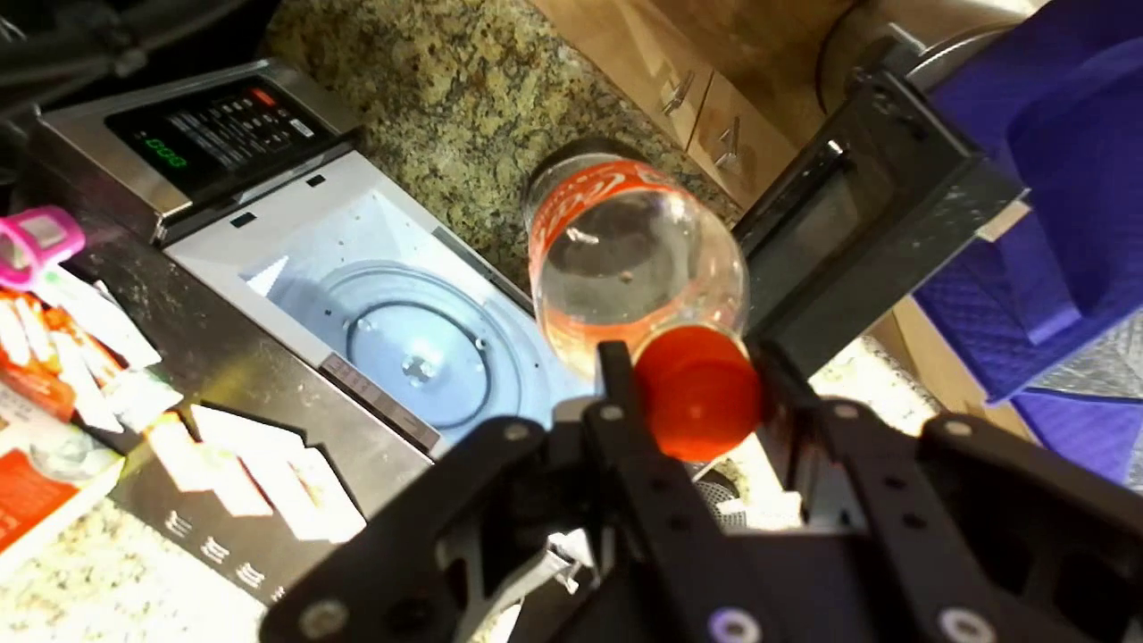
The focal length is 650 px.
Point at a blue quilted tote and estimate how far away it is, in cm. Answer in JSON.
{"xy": [981, 313], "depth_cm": 49.5}
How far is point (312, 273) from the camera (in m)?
0.690
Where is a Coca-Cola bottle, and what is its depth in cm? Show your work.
Location: (625, 259)
Edge pixels: (578, 374), (717, 219)
Apparent size = sqrt((717 - 578)^2 + (374 - 219)^2) = 208 px
Real size: about 6.9 cm
Distance from the camera = focal length * real size / apparent size = 650 * 6.9 / 208 = 21.6 cm
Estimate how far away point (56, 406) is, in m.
0.508
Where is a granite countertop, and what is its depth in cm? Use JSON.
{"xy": [446, 115], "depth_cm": 65.7}
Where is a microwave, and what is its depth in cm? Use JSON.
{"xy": [296, 365], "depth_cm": 44.9}
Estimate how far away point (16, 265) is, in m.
0.434
